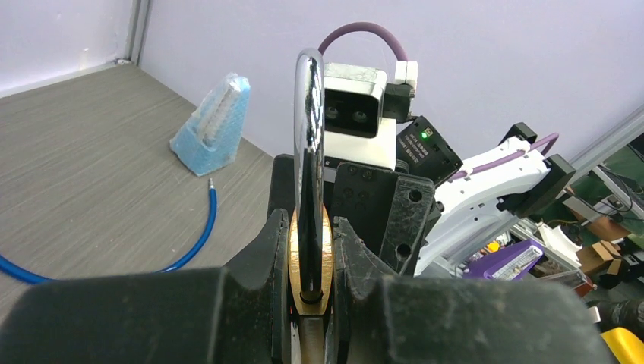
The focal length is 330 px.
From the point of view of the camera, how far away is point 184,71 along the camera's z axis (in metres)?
0.839

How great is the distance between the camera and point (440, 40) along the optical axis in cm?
64.8

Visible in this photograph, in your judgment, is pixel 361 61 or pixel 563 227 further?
pixel 563 227

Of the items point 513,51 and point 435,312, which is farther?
point 513,51

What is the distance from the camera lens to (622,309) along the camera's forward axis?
2.562m

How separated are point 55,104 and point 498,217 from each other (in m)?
0.816

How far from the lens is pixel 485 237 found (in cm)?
77.0

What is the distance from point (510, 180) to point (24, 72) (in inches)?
33.45

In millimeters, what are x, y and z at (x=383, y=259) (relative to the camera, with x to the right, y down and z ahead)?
(35, 43, 184)

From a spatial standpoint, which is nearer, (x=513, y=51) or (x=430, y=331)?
(x=430, y=331)

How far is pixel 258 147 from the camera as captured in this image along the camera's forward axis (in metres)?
0.890

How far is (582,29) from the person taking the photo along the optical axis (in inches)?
22.83

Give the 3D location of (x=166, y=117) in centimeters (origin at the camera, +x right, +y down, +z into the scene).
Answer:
(-35.9, -15.0, 75.6)

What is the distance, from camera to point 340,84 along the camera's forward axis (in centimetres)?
19.0

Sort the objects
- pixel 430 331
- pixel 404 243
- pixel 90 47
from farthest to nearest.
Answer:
pixel 90 47 → pixel 404 243 → pixel 430 331

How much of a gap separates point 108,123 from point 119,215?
9.17 inches

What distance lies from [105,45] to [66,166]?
1.207 ft

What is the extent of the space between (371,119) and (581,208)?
0.931m

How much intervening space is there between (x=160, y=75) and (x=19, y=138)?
39.1 cm

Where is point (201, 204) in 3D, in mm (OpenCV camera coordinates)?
(-235, 42, 639)

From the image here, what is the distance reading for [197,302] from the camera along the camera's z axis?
3.4 cm

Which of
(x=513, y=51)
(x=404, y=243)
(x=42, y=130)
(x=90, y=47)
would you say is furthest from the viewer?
(x=90, y=47)

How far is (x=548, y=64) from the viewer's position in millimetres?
621
